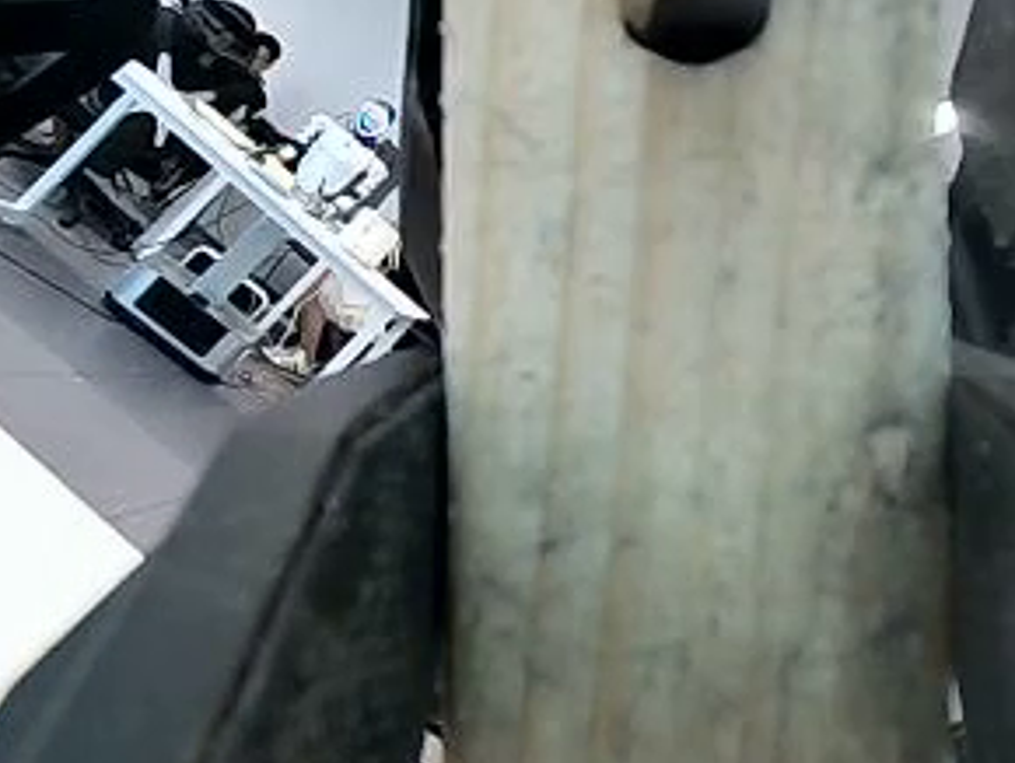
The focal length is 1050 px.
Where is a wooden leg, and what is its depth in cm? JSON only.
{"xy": [694, 327], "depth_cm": 7.9}
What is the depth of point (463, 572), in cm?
8.2
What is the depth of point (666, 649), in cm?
8.1
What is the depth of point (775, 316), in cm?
7.9
